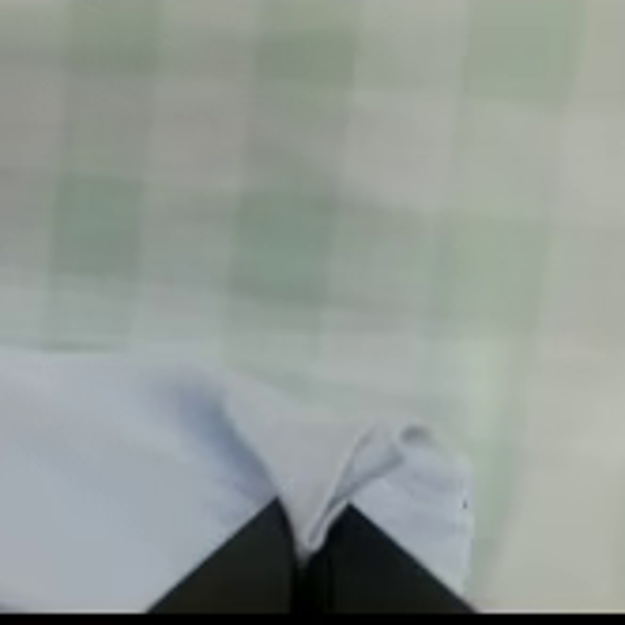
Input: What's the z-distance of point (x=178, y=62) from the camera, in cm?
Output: approx. 35.6 cm
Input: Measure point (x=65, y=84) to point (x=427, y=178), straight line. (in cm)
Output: approx. 15.9 cm
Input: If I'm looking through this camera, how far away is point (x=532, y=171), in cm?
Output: approx. 32.7 cm
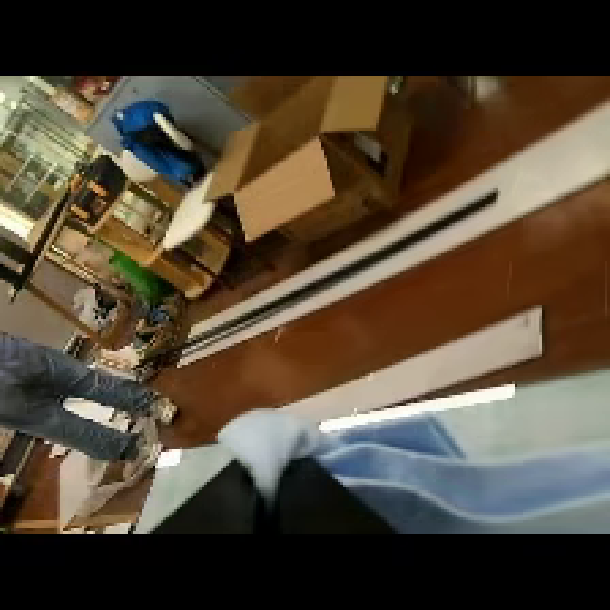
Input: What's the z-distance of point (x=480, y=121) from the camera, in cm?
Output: approx. 201.1 cm
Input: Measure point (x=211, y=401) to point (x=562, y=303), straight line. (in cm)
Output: approx. 139.4 cm
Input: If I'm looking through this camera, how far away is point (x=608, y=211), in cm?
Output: approx. 142.6 cm
